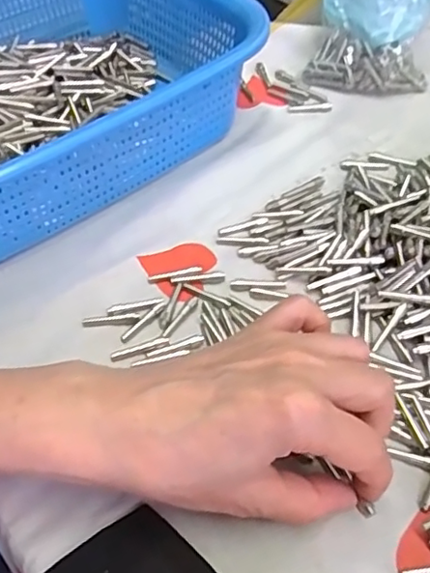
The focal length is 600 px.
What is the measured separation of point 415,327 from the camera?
29.4cm

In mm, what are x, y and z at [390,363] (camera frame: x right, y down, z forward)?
(84, 37, 287)

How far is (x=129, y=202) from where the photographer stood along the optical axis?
367 millimetres

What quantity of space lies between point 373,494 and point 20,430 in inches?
5.55

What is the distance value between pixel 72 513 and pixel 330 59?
0.35m

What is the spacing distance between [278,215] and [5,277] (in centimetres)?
16.0

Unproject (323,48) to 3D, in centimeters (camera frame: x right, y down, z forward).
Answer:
(7.7, -16.9, 44.0)

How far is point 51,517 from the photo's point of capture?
243mm

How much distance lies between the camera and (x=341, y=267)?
319 mm

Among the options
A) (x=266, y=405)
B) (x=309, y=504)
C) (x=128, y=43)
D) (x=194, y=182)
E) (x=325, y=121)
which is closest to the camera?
(x=266, y=405)

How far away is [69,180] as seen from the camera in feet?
1.05

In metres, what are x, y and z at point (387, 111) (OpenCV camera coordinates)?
(0.117, -0.118, 0.417)

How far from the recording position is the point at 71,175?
1.046 feet

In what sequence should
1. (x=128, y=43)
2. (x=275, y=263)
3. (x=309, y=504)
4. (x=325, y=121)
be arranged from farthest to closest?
(x=128, y=43), (x=325, y=121), (x=275, y=263), (x=309, y=504)

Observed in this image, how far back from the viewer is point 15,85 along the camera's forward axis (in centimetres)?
40.7

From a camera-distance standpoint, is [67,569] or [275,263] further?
[275,263]

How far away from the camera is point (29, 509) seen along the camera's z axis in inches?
9.72

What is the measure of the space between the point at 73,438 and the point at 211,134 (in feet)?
0.78

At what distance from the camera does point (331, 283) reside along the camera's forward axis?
31.7 centimetres

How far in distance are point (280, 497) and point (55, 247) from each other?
0.20 m

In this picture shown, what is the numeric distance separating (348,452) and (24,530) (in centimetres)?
13.6

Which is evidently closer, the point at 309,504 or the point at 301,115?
the point at 309,504
